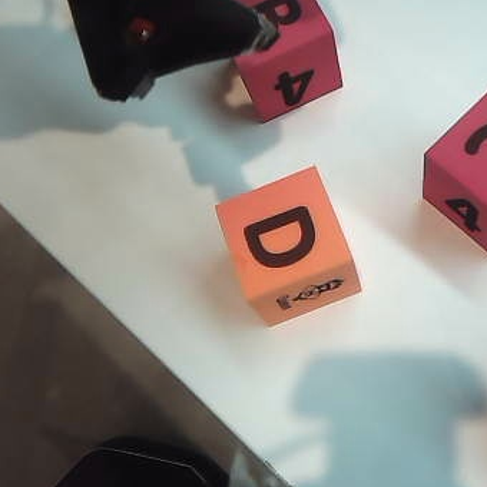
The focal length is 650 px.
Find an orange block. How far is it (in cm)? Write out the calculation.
Location: (282, 229)
Edges: (263, 186), (311, 309)
Apparent size = √((311 − 263)² + (309 − 186)²) = 132 px
Real size ≈ 6.5 cm
Depth = focal length × real size / apparent size = 650 × 6.5 / 132 = 32.0 cm
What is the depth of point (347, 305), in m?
0.329
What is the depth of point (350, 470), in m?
0.303
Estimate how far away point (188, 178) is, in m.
0.366
